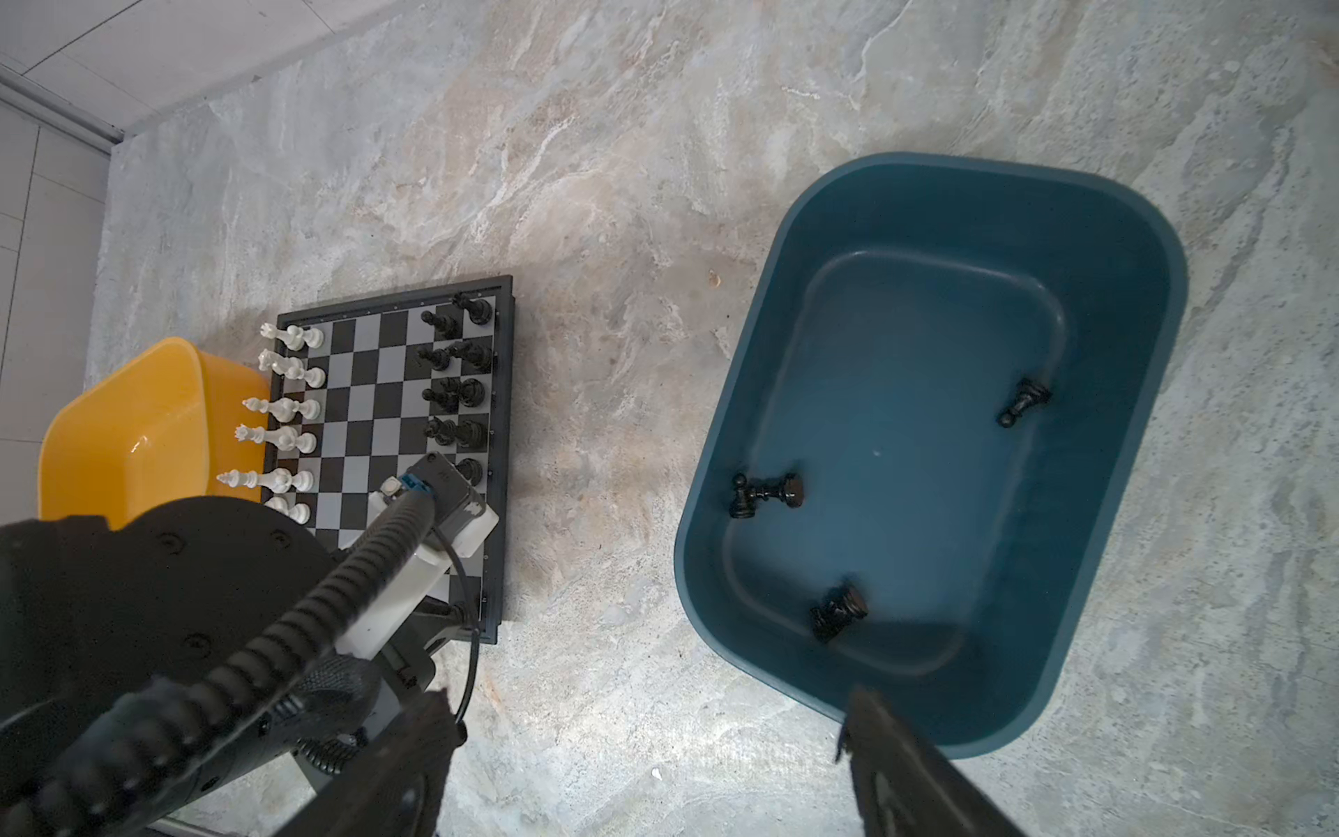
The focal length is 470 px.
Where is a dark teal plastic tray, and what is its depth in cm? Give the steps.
Pixel: (1130, 239)
Opposite edges: (828, 717), (1018, 163)
Span in pixels = √((1018 − 828)² + (717 − 163)²) = 586 px
Real span ≈ 24.7 cm
Distance = focal length × real span ÷ span in pixels = 470 × 24.7 ÷ 586 = 19.8 cm
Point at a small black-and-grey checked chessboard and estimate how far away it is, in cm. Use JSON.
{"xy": [391, 405], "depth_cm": 37.3}
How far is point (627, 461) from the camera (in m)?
0.327
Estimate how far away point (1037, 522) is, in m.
0.227
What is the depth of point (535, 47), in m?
0.390
